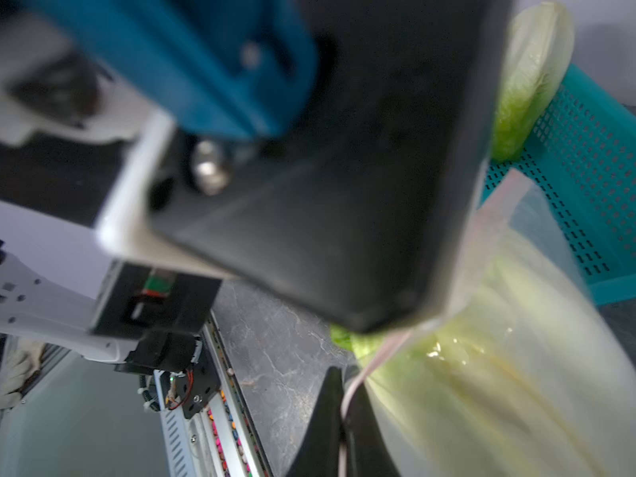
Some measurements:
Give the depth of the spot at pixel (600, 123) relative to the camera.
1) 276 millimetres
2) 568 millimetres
1
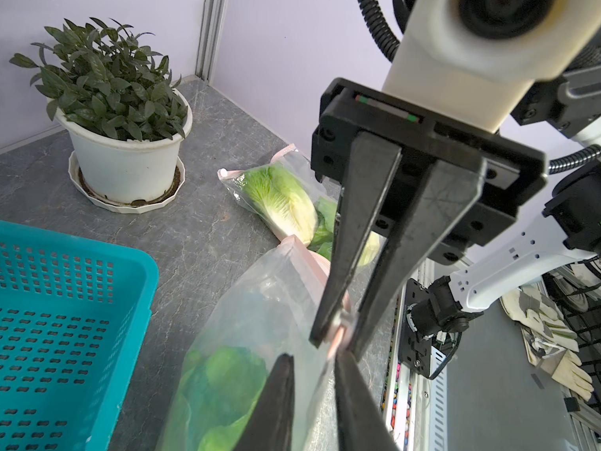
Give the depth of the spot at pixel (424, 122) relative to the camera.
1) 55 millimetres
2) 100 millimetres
2
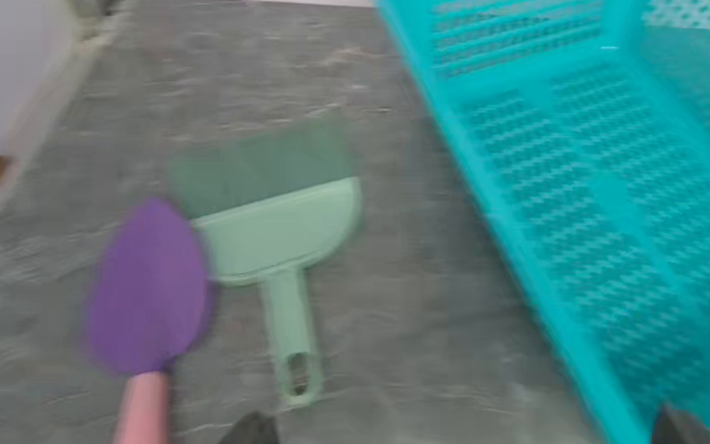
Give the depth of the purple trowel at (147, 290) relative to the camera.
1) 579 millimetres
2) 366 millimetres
2
